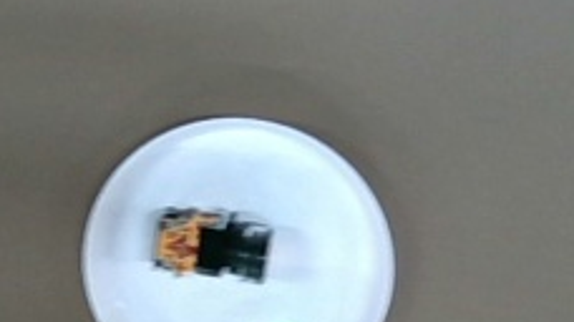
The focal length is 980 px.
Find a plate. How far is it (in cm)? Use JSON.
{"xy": [242, 184], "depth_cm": 58.4}
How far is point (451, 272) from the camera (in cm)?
58.9
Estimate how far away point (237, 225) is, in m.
0.58
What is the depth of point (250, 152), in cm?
57.9
